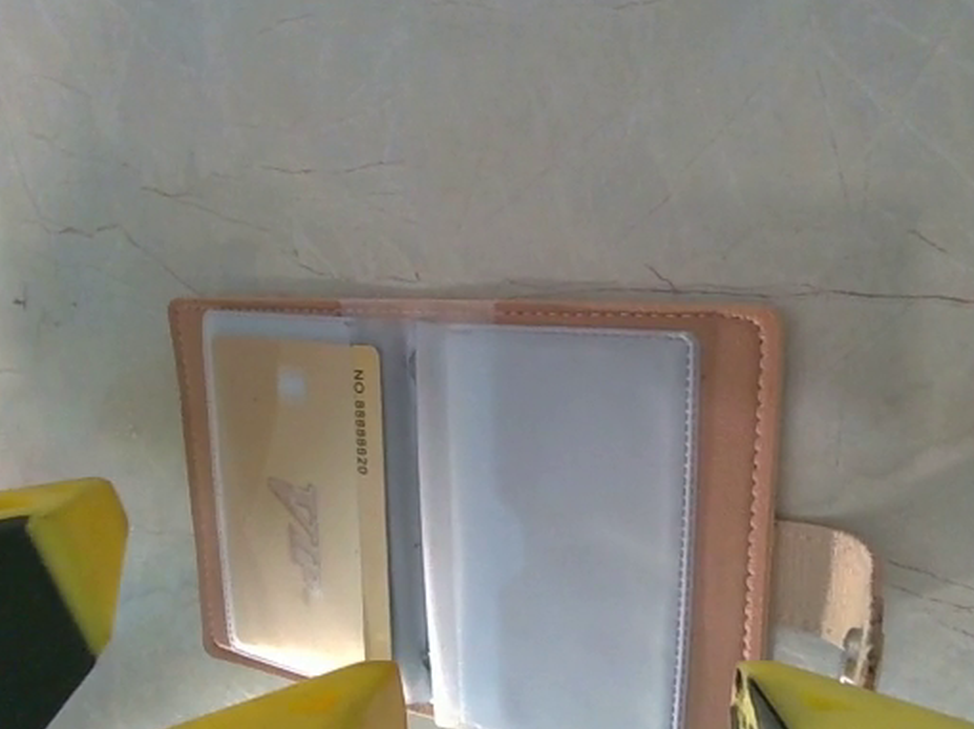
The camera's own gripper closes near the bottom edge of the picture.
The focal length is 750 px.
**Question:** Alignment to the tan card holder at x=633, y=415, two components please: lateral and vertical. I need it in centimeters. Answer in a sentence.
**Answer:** Relative to where the gripper currently aims, the tan card holder lies 1.4 centimetres right and 0.5 centimetres up.

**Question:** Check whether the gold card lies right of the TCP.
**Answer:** No

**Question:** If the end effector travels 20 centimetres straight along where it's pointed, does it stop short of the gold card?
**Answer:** No

